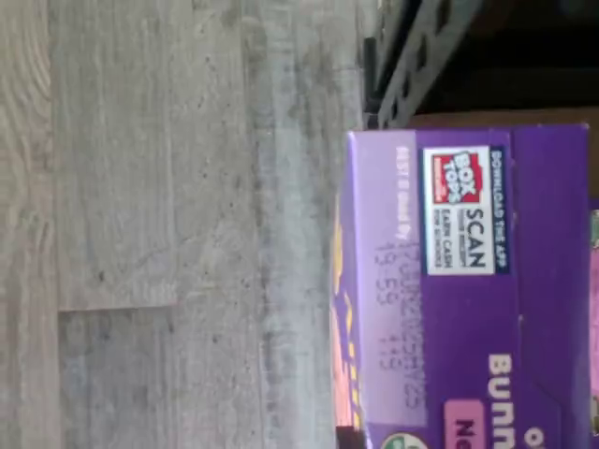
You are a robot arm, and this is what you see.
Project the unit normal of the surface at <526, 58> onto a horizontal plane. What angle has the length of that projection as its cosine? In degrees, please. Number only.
78
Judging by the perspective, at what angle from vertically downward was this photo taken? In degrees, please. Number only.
4
